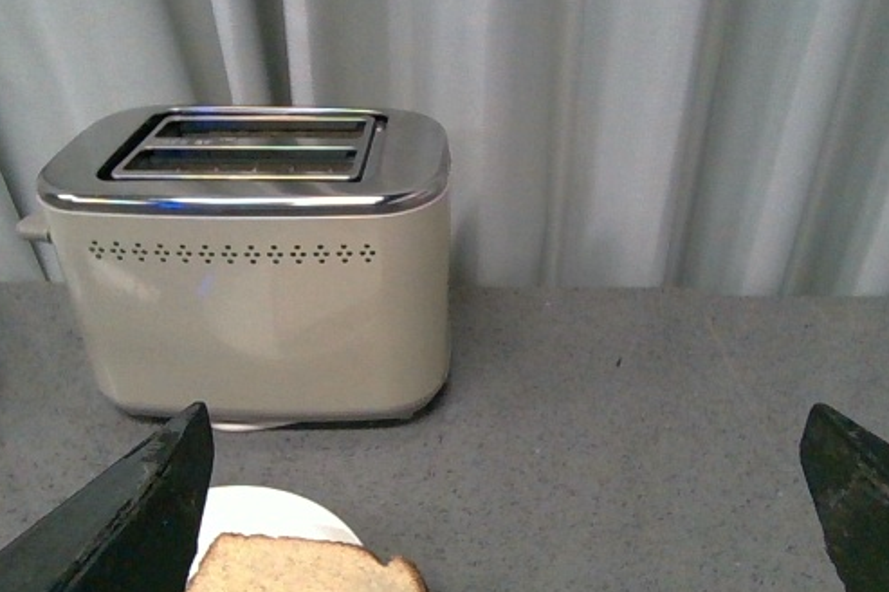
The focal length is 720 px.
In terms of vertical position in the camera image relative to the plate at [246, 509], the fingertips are further up.
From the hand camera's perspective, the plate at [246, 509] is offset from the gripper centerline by 26.7 centimetres down.
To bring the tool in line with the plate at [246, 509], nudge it left.
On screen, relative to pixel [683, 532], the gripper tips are higher.
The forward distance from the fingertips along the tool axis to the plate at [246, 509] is 21.5 centimetres.
